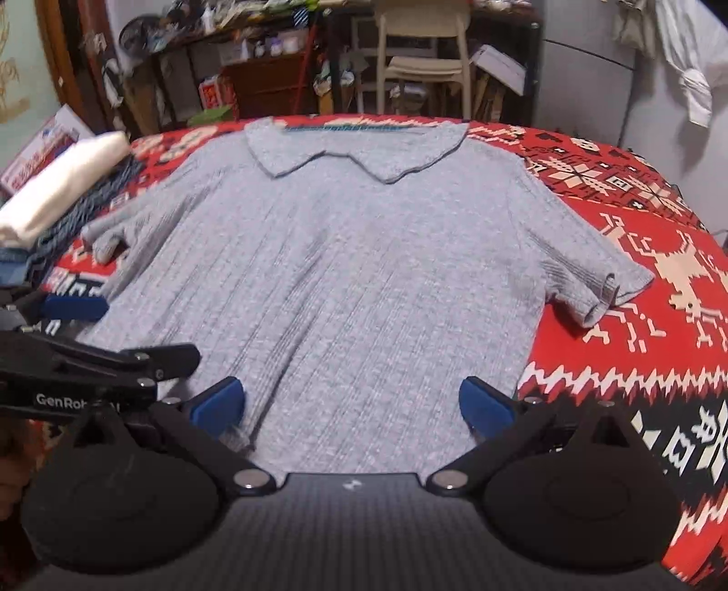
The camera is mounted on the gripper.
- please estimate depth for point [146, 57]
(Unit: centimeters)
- 164 cm
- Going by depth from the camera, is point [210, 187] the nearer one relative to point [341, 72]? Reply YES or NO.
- YES
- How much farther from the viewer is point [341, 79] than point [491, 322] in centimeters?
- 126 cm
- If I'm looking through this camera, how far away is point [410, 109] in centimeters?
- 150 cm
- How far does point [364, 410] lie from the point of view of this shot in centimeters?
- 15 cm
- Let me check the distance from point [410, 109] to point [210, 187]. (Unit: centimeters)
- 152 cm
